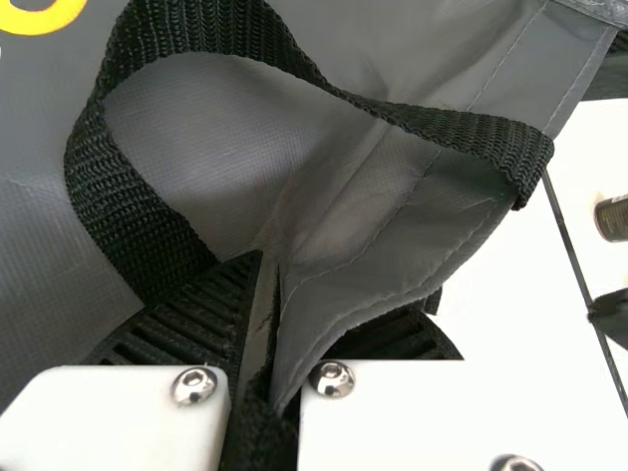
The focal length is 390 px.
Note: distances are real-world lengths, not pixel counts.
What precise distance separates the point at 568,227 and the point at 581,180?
8.6cm

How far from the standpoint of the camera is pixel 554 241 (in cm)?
48.3

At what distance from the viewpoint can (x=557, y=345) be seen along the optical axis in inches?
17.62

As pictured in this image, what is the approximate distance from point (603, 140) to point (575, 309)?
288 mm

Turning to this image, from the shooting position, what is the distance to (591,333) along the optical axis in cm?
48.0

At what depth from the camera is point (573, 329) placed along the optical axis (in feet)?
1.53

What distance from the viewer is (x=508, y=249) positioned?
44.5 centimetres

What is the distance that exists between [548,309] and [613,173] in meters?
0.28

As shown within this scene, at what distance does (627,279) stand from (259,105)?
597mm

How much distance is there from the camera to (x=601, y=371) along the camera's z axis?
0.47 m

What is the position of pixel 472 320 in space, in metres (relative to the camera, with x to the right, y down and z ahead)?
(0.163, 0.087, 0.399)

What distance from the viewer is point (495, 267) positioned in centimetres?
42.9

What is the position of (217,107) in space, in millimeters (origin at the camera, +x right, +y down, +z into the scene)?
(-41, -55, 166)

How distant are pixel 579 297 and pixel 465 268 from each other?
0.20 meters

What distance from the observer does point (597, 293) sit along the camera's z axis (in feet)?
1.64

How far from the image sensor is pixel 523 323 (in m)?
0.43

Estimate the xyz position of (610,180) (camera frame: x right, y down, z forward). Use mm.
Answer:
(440, -82, 571)

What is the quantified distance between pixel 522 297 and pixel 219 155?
15.91 inches
